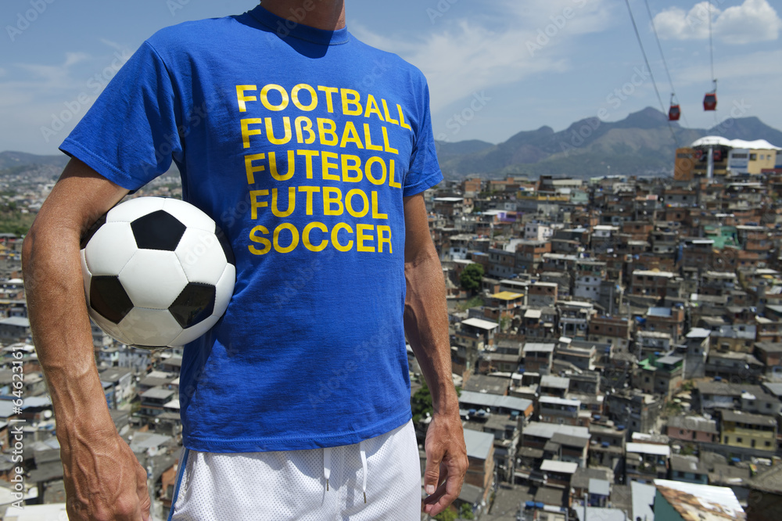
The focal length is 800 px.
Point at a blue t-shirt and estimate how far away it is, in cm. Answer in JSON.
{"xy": [283, 216], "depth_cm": 113.8}
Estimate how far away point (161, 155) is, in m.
1.13
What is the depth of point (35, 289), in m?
1.02
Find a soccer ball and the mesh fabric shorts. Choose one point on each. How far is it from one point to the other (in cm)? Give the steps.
Soccer ball: pixel (156, 272), depth ≈ 115.6 cm
Mesh fabric shorts: pixel (305, 483), depth ≈ 115.4 cm
Gap across the image ≈ 37.1 cm
Depth gap = 115.6 - 115.4 = 0.2 cm
Distance = √(gap across the image² + depth gap²) = √(37.1² + 0.2²) = 37.1 cm
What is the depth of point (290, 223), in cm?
114.0
